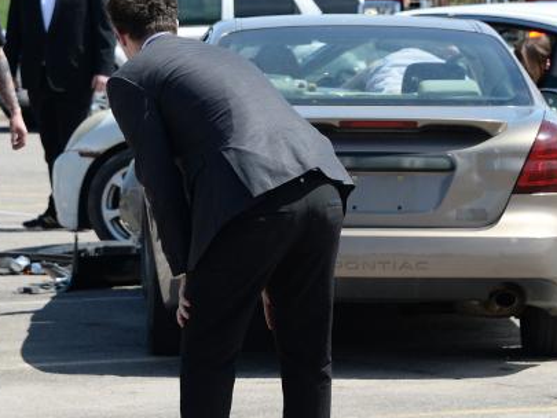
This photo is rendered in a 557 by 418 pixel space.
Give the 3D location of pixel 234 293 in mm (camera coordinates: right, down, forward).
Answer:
(-117, 224, 5434)

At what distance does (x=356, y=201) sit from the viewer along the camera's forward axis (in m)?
7.86

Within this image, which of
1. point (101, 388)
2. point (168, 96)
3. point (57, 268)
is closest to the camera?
point (168, 96)

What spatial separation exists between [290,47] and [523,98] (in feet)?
3.53

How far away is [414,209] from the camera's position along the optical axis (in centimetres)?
783

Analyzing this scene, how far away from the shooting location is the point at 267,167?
5336 millimetres

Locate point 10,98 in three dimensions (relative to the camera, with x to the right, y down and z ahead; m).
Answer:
(-1.17, -0.48, 8.88)

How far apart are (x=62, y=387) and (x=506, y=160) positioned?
190cm

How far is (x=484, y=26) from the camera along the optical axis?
896 centimetres

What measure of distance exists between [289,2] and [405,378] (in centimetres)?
1408

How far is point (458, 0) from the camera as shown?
59.2 feet

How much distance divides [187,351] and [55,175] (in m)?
6.16

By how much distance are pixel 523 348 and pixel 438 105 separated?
1.16 metres

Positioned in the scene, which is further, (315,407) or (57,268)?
(57,268)

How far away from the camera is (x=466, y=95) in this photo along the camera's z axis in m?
8.34

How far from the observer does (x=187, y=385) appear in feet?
18.2

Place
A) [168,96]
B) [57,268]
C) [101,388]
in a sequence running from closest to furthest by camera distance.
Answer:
[168,96] → [101,388] → [57,268]

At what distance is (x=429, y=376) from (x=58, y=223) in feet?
17.5

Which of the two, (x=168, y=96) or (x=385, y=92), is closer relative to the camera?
(x=168, y=96)

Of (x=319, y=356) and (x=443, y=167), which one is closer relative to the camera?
(x=319, y=356)

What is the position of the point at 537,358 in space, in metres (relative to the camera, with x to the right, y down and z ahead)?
(1.07, 0.61, 8.47)

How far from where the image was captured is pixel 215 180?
210 inches

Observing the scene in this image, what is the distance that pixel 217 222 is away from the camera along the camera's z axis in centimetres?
533
